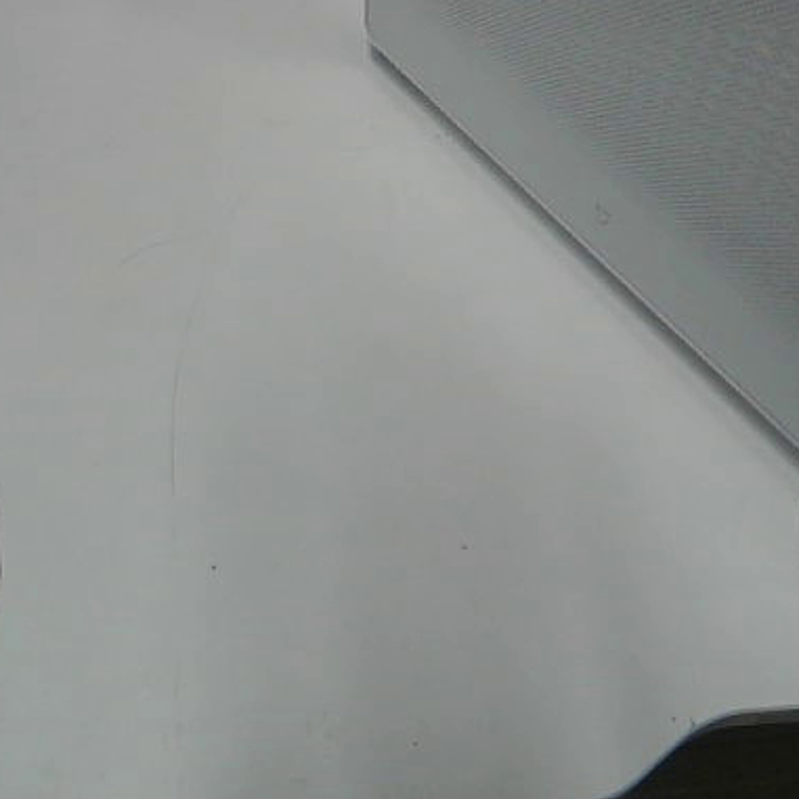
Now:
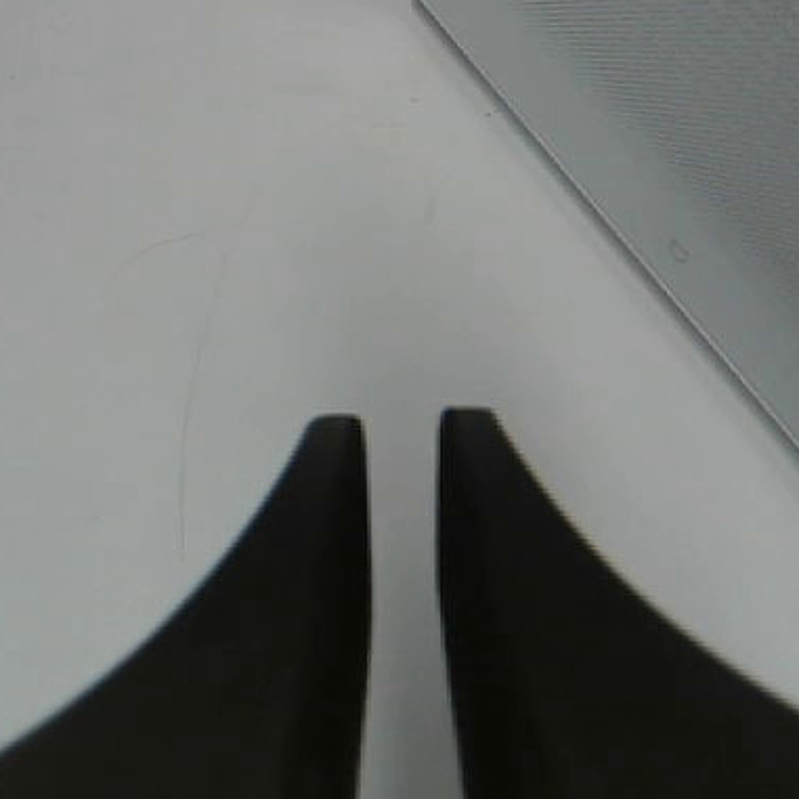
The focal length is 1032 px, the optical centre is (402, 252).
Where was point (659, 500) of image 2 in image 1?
[598, 428]
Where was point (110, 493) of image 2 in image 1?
[105, 437]
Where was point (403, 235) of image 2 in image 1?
[365, 228]
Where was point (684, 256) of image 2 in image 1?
[605, 220]
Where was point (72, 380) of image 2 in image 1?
[72, 348]
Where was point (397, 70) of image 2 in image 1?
[357, 103]
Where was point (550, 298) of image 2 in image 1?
[495, 273]
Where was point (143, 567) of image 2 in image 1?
[135, 495]
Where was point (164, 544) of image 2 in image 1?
[154, 476]
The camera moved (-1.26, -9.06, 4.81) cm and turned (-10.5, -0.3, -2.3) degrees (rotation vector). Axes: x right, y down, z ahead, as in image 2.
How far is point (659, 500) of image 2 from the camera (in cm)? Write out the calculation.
Same point in image 1: (598, 428)
Lens distortion: small
Without the rotation = (598, 428) rotated by (10.5, 0.3, 2.3) degrees = (597, 245)
Parallax in y = 245 - 500 = -255 px
Pixels from centre = 245 - 252 = -7 px
Depth = (focal length × move down - pixels from centre × move ahead) / parallax = (1032 × (-9.06) - (-7) × 4.81) / (-255) = (-9349.92 - (-33.67)) / (-255) = -9316.25 / (-255) = 36.5 cm
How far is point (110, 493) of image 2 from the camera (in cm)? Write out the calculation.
Same point in image 1: (105, 437)
Lens distortion: small
Without the rotation = (105, 437) rotated by (10.5, 0.3, 2.3) degrees = (112, 234)
Parallax in y = 234 - 493 = -259 px
Pixels from centre = 234 - 252 = -18 px
Depth = (focal length × move down - pixels from centre × move ahead) / parallax = (1032 × (-9.06) - (-18) × 4.81) / (-259) = (-9349.92 - (-86.58)) / (-259) = -9263.34 / (-259) = 35.8 cm
